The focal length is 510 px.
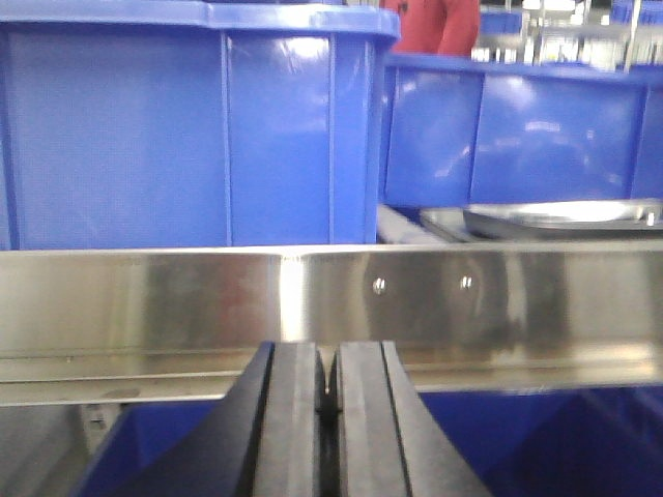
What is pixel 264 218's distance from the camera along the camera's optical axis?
35.2cm

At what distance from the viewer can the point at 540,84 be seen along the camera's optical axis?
602 mm

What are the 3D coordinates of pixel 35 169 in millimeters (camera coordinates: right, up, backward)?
(-185, 36, -338)

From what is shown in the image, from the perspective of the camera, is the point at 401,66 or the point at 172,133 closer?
the point at 172,133

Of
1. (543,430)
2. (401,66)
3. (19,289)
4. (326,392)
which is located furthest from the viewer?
(543,430)

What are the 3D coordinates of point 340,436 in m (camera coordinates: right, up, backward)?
(0.003, -0.034, -0.083)

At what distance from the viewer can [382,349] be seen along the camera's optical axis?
109 mm

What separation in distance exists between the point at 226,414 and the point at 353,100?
0.923 feet

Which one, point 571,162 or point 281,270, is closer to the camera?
point 281,270

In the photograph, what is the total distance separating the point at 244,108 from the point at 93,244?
137mm

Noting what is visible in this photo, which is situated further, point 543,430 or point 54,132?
point 543,430

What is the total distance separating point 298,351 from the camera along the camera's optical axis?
0.11 m

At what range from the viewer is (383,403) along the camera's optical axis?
91 millimetres

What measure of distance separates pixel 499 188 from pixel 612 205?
120 millimetres

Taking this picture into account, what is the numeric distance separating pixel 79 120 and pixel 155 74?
0.192 ft

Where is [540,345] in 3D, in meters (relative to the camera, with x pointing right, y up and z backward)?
(0.148, -0.081, -0.346)

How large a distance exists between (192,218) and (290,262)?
76 millimetres

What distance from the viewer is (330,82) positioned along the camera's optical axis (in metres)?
0.34

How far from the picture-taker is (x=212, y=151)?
1.123 ft

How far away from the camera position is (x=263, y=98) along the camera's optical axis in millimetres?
337

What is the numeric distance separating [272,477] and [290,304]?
0.26 m

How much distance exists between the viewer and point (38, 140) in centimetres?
33.4

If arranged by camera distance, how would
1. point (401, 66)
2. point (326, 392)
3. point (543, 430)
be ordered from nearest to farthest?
point (326, 392)
point (401, 66)
point (543, 430)
